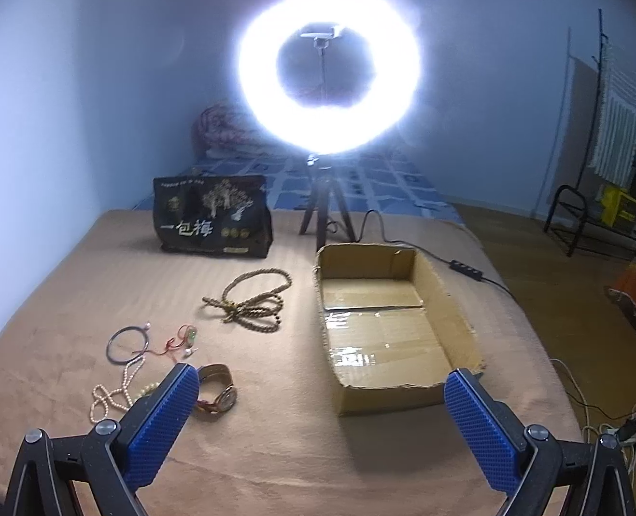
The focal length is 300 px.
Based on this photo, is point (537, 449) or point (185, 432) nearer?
point (537, 449)

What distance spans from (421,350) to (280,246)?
0.338 meters

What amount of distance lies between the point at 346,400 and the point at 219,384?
0.154 metres

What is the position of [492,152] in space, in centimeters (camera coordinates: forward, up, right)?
(162.3, 71.3, 113.6)

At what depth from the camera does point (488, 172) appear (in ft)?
5.582

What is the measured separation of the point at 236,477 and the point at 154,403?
0.727ft

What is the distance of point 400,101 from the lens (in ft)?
1.301

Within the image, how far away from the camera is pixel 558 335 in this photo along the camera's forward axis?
2.717 feet

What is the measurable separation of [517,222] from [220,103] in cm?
191.3

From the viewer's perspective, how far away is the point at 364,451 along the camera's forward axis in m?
0.252

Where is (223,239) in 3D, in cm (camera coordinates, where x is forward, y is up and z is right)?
(53.1, 3.5, -17.5)

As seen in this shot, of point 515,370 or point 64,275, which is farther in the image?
point 64,275

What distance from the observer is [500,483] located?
2.05 inches

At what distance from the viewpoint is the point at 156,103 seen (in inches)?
32.88

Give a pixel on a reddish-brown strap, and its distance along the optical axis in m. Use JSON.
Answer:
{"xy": [218, 393], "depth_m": 0.302}

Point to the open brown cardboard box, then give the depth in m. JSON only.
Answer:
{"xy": [389, 325], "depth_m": 0.403}

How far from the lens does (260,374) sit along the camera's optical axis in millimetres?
329

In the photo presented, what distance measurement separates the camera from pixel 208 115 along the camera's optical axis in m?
1.099

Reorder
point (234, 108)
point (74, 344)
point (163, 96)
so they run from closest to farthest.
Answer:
point (74, 344) → point (163, 96) → point (234, 108)
